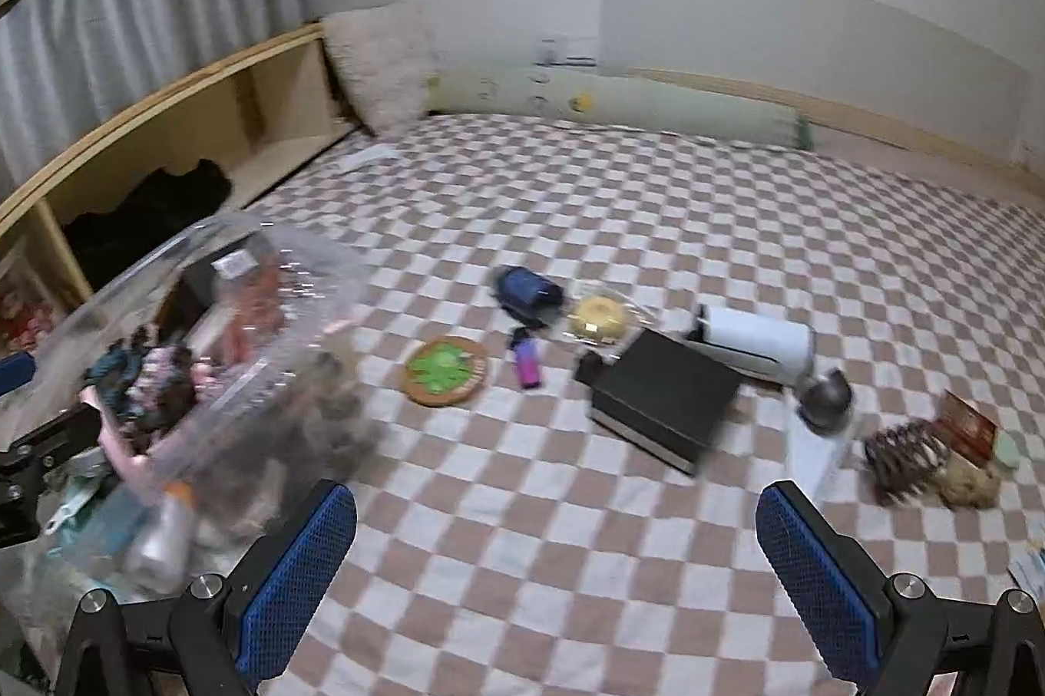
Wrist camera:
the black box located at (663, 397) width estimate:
11 cm
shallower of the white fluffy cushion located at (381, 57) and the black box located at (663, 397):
The black box
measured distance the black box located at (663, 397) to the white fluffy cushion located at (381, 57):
97 cm
